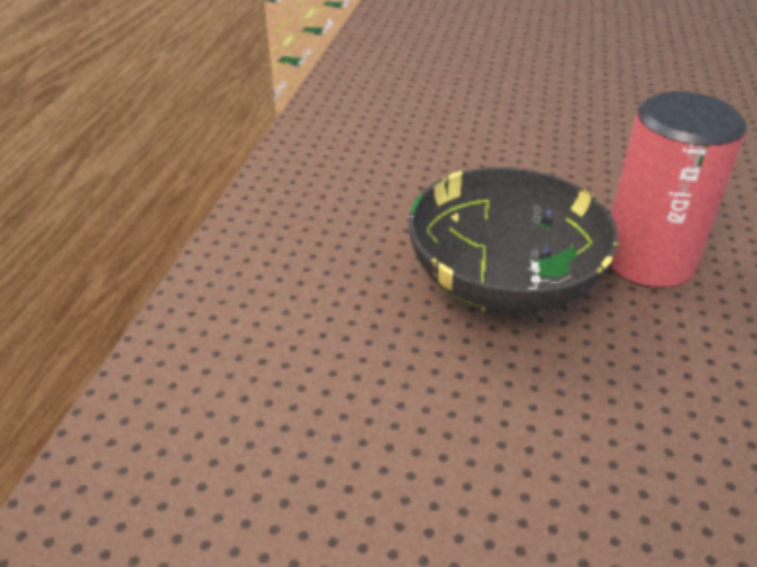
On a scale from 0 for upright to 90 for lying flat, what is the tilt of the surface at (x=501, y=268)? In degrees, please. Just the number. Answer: 90
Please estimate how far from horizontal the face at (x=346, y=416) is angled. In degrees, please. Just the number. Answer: 0
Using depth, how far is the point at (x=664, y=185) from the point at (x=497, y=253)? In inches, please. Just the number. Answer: 4.9
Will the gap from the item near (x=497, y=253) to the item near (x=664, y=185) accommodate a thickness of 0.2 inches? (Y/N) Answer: Y
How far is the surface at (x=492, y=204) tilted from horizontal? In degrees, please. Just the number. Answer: 57
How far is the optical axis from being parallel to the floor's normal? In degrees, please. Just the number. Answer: 49
